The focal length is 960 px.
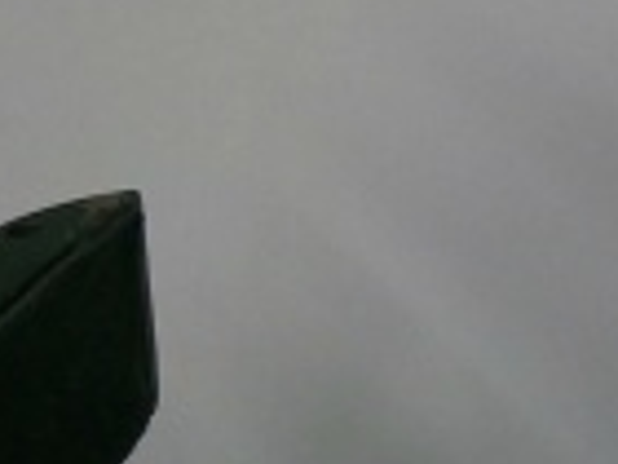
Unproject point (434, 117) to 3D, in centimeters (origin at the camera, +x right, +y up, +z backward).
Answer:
(2.1, 1.9, -15.5)

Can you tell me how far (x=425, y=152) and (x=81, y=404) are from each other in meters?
0.08

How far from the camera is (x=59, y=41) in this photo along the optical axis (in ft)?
0.63

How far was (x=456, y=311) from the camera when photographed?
13.5 cm

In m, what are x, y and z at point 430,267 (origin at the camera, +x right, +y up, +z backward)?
(0.018, -0.005, -0.141)

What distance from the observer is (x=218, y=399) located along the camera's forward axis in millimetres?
140

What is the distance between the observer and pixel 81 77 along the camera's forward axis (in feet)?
0.61

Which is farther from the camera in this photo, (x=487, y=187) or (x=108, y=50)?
(x=108, y=50)

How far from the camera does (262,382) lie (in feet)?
0.46

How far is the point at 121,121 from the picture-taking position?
17.6cm

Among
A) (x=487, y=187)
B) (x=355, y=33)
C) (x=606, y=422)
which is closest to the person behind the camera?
(x=606, y=422)

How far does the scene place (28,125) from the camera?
182 millimetres

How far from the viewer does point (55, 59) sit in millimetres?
190

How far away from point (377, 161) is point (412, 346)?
0.110 ft

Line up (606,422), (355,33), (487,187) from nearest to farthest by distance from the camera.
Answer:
(606,422) → (487,187) → (355,33)

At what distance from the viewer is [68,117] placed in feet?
0.59

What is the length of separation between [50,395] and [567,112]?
95 millimetres

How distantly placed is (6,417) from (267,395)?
65 millimetres

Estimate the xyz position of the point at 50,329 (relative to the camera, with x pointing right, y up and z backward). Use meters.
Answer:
(-0.019, -0.007, -0.080)

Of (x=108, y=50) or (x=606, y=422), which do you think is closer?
(x=606, y=422)
